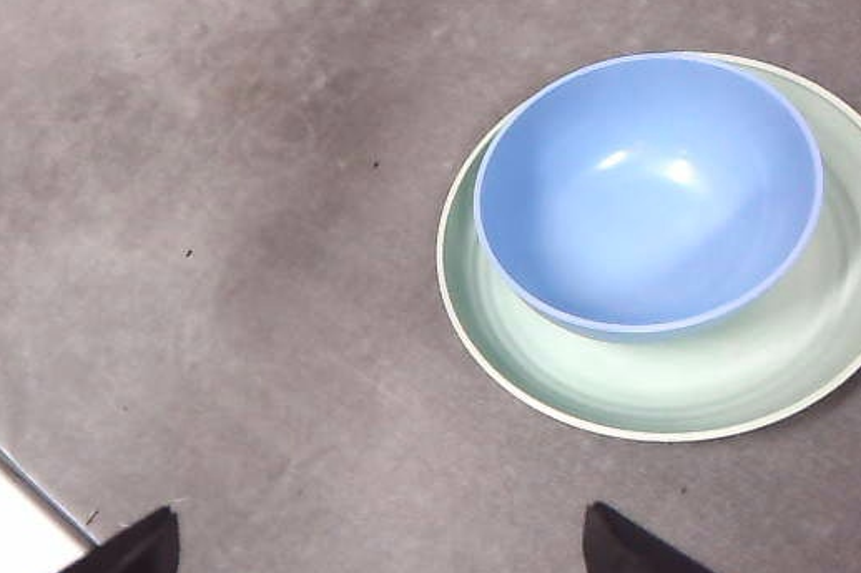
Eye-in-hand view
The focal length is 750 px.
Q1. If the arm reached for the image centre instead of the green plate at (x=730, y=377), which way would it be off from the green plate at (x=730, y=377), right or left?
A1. left

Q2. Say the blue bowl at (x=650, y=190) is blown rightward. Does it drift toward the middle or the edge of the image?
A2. the edge

